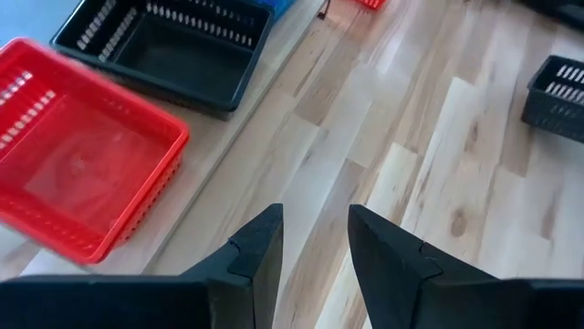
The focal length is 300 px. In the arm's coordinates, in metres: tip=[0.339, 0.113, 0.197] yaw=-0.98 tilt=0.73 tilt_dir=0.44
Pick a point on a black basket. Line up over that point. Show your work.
Black basket: at (554, 104)
Going straight down, the gripper lands at: (278, 259)
Offset right in the image ≈ 0.345 m
Offset up in the image ≈ 0.185 m
Image right, in the arm's axes = (cos(yaw), sin(yaw)) = (cos(-0.98), sin(-0.98)) = (0.557, -0.830)
Image up, in the arm's axes = (-sin(yaw), cos(yaw)) = (0.830, 0.557)
Move = offset right · image right + offset up · image up = 0.345 · (0.557, -0.830) + 0.185 · (0.830, 0.557) = (0.346, -0.183) m
New position = tip + move = (0.339, 0.113) + (0.346, -0.183) = (0.685, -0.070) m
Distance to move = √(0.346² + (-0.183)²) = 0.391 m
Lined up before the move (within 0.02 m)? 0.391 ≥ 0.02, so no
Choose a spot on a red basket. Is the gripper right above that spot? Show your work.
Red basket: at (92, 145)
Going straight down, the gripper lands at: (278, 259)
Offset right in the image ≈ -0.175 m
Offset up in the image ≈ 0.092 m
Image right, in the arm's axes = (cos(yaw), sin(yaw)) = (cos(-0.98), sin(-0.98)) = (0.557, -0.830)
Image up, in the arm's axes = (-sin(yaw), cos(yaw)) = (0.830, 0.557)
Move = offset right · image right + offset up · image up = -0.175 · (0.557, -0.830) + 0.092 · (0.830, 0.557) = (-0.021, 0.196) m
New position = tip + move = (0.339, 0.113) + (-0.021, 0.196) = (0.318, 0.309) m
Distance to move = √((-0.021)² + 0.196²) = 0.197 m
Lined up (within 0.02 m)? 0.197 ≥ 0.02, so no
